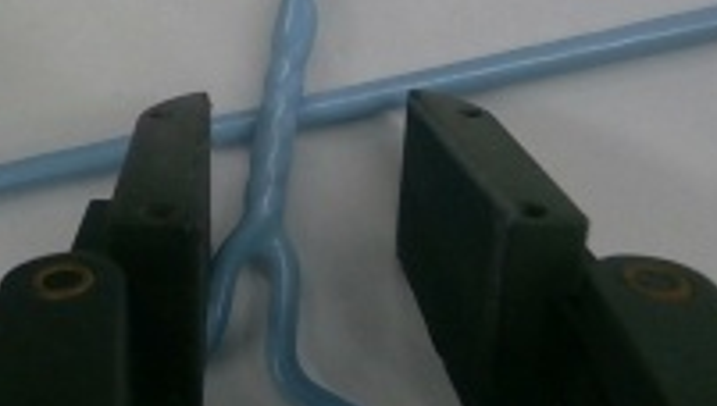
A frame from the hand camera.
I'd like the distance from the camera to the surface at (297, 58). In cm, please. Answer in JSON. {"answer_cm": 11.5}
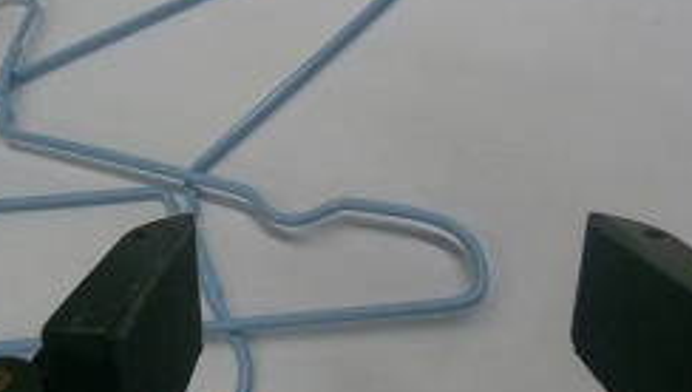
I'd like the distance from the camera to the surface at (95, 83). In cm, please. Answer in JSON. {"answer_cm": 27.9}
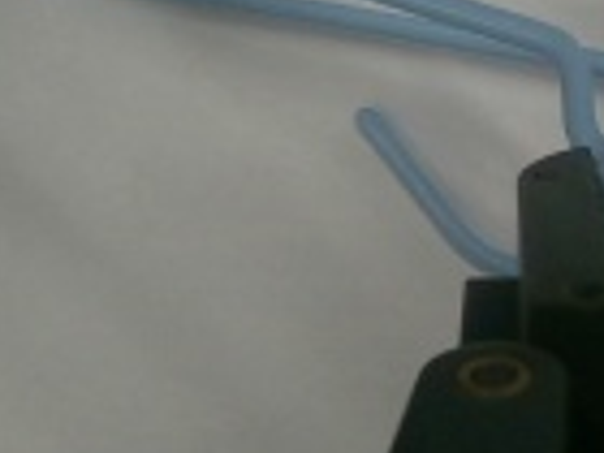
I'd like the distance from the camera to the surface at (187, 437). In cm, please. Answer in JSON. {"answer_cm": 18.8}
